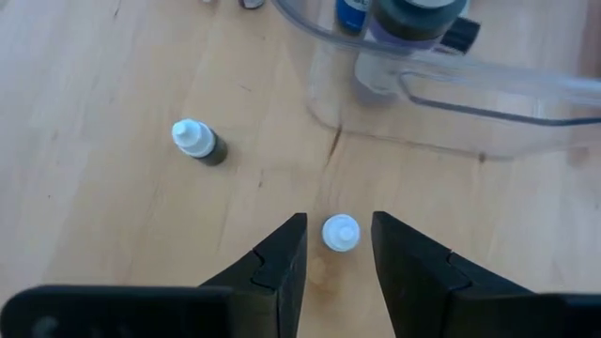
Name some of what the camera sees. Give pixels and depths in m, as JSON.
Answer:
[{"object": "dark bottle", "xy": [201, 144], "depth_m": 0.152}]

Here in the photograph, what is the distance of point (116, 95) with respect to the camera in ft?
0.64

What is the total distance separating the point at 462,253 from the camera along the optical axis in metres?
0.18

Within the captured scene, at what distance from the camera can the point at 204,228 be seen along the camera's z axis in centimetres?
18.0

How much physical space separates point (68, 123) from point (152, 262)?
0.10m

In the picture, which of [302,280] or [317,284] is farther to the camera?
[317,284]

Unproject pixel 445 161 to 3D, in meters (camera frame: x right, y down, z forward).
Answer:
(0.087, -0.006, 0.186)

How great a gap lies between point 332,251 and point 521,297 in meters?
0.14

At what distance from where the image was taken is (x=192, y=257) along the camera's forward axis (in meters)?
0.18

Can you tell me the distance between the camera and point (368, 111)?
19.1 centimetres

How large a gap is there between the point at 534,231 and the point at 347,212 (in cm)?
11.2

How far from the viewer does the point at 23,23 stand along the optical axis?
0.663 feet

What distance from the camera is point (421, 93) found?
0.632 ft

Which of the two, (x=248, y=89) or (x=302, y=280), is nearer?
(x=302, y=280)

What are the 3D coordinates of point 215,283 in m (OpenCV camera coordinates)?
(-0.018, 0.022, 0.061)

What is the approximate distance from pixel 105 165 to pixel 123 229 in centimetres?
4.2

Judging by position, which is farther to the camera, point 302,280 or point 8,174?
point 8,174

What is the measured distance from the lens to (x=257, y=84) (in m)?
0.19
